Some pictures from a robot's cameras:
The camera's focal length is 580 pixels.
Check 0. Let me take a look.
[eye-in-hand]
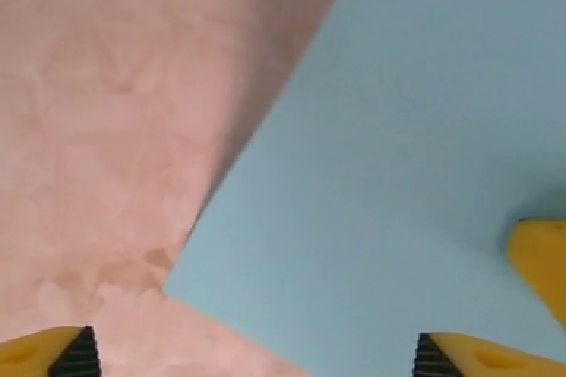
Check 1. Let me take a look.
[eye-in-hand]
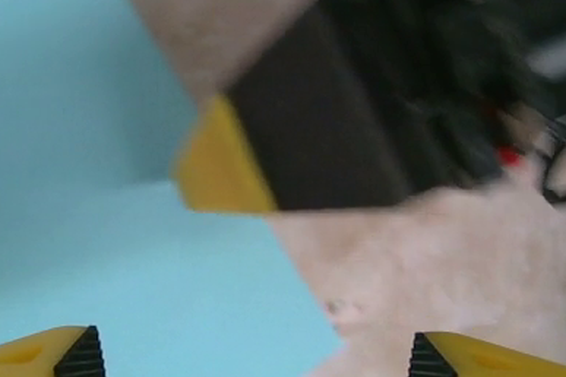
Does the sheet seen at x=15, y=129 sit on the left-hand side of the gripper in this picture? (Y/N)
Y
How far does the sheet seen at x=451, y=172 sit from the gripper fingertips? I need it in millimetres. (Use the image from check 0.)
Distance is 138 mm.
